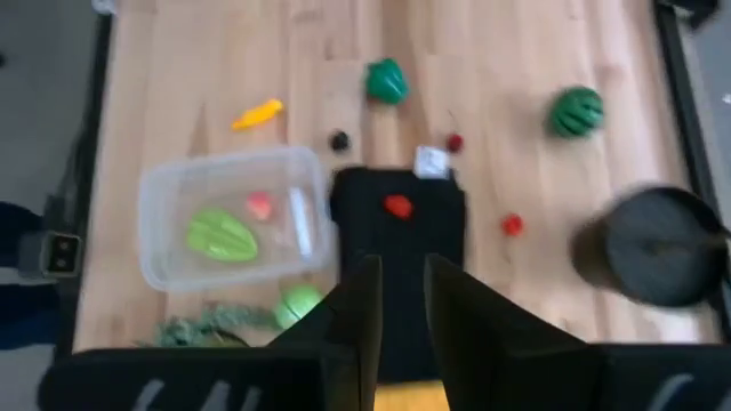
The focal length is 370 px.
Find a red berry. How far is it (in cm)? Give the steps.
Position in the image: (398, 206)
Edge pixels: (385, 196), (411, 214)
Size in pixels = sqrt((411 - 385)^2 + (214 - 196)^2) = 32 px
Real size ≈ 3.7 cm
Distance = focal length * real size / size in pixels = 370 * 3.7 / 32 = 42.8 cm
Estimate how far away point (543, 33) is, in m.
0.500
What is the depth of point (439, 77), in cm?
48.0
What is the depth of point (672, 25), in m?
0.502
